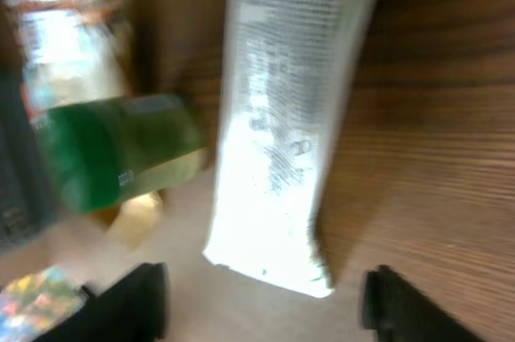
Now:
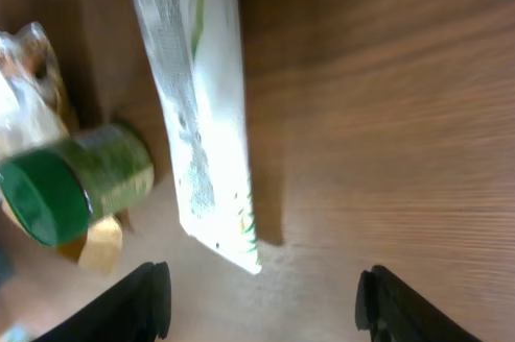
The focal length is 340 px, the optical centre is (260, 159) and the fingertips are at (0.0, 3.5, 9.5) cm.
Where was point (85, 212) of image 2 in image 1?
[117, 184]
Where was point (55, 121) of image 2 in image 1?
[117, 78]
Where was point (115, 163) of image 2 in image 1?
[160, 137]
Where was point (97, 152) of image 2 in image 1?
[142, 122]
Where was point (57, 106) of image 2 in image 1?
[125, 63]
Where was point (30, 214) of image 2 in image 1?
[67, 172]
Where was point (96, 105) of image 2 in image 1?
[158, 71]
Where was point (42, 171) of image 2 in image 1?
[84, 130]
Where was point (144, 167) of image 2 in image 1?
[191, 148]
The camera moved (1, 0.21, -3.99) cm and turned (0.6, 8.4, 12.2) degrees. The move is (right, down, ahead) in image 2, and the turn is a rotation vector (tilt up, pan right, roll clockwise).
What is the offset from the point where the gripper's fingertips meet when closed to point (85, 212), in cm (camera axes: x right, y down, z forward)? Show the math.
Same point in image 1: (117, 184)
Lens distortion: small
Corrected for the turn = (117, 184) rotated by (-0.6, -8.4, -12.2) degrees = (64, 227)
Parallax in x = 64 - 85 = -21 px
Pixels from centre = 64 - 260 = -196 px
Depth = (focal length * move right - pixels from centre * move ahead) / parallax = (340 * 1 - (-196) * (-3.99)) / (-21) = (340 - 782.04) / (-21) = -442.04 / (-21) = 21.0 cm
Right of the camera = (x - centre x) * depth / focal length = (85 - 260) * 21.0 / 340 = -10.8 cm
Down from the camera = (y - centre y) * depth / focal length = (212 - 159) * 21.0 / 340 = 3.3 cm
Offset = (right, down, depth) - fingertips = (-10.8, 3.3, 21.0) - (0.0, 3.5, 9.5) = (-10.8, -0.2, 11.5) cm
Is that point where the fingertips would close? no
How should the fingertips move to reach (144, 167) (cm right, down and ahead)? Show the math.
Same point in image 1: (191, 148)
Lens distortion: small
Corrected for the turn = (191, 148) rotated by (-0.6, -8.4, -12.2) degrees = (137, 172)
Parallax in x = 137 - 144 = -7 px, too small to triangulate
Estimated depth ~ 25.4 cm
Right of the camera = (x - centre x) * depth / focal length = (144 - 260) * 25.4 / 340 = -8.7 cm
Down from the camera = (y - centre y) * depth / focal length = (167 - 159) * 25.4 / 340 = 0.6 cm
Offset = (right, down, depth) - fingertips = (-8.7, 0.6, 25.4) - (0.0, 3.5, 9.5) = (-8.7, -2.9, 15.9) cm
Is that point where the fingertips would close? no
